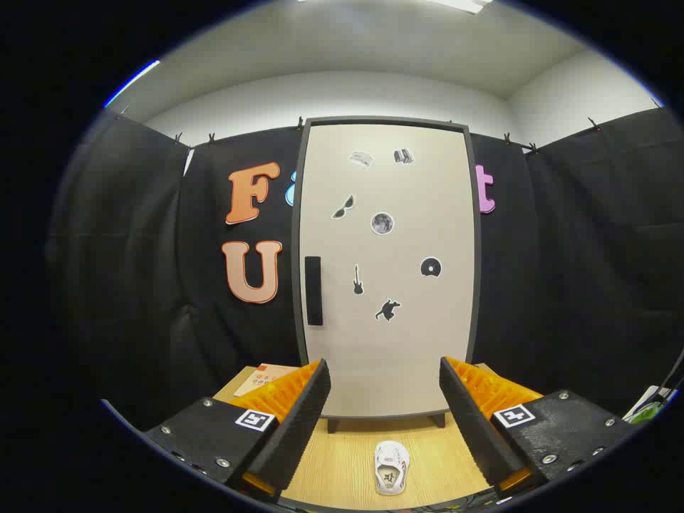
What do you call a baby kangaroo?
A joey

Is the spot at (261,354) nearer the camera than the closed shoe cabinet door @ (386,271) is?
No.

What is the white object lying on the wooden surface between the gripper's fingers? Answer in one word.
Shoe

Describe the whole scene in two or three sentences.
A tall pale cabinet door with a dark frame and a black handle stands on a light wooden surface, decorated with stickers. Black curtains hang around it, with large colourful letters on them. A white shoe sits in front of the door, between the two orange and black fingers of a gripper.

